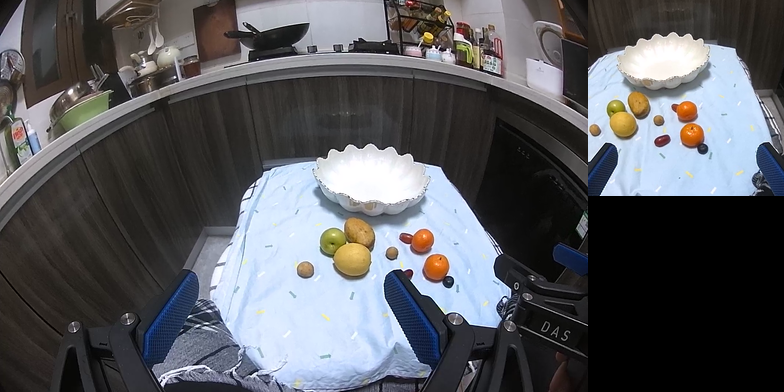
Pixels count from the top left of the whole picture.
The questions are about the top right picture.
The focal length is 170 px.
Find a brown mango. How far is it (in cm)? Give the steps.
Pixel: (638, 104)
Edges: (629, 108), (648, 99)
Size in pixels = sqrt((648 - 629)^2 + (108 - 99)^2) = 21 px
True size: about 4.9 cm
Depth = focal length * true size / size in pixels = 170 * 4.9 / 21 = 39.7 cm
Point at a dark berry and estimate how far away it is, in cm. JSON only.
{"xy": [702, 148], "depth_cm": 30.9}
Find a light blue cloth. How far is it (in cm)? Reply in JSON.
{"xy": [662, 169], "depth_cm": 28.7}
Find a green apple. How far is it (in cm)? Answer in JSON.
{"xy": [615, 108], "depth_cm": 36.6}
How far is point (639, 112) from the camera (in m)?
0.38
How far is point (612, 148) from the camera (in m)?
0.10
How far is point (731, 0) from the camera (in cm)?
64.8
